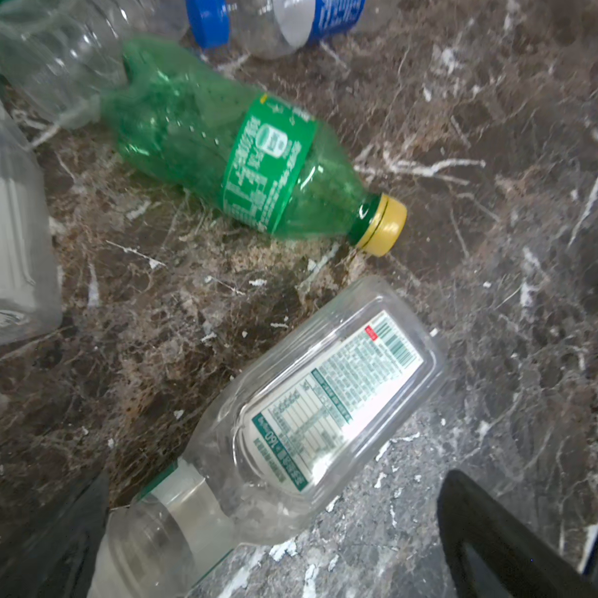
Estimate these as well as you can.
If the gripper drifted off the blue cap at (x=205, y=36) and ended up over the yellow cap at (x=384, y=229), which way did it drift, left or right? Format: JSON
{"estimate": "right"}
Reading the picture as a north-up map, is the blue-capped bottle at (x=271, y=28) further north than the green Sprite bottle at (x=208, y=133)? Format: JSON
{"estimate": "yes"}
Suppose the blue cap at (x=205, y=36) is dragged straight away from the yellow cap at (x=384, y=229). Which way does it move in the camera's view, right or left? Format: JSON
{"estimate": "left"}
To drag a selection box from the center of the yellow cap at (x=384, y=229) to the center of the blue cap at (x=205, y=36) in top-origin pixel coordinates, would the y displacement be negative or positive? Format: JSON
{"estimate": "negative"}
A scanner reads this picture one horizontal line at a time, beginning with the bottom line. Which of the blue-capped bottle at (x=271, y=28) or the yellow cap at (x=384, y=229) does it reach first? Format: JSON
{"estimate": "the yellow cap"}
